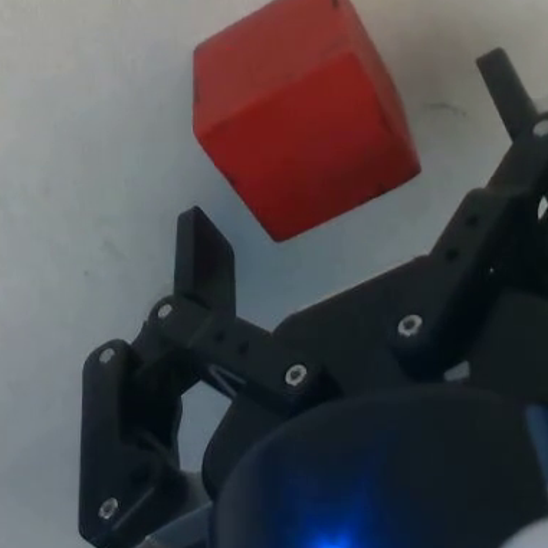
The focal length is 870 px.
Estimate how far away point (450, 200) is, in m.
0.321
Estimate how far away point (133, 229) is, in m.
0.326
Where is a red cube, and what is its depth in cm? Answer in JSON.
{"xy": [299, 120], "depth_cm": 23.4}
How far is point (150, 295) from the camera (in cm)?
34.8
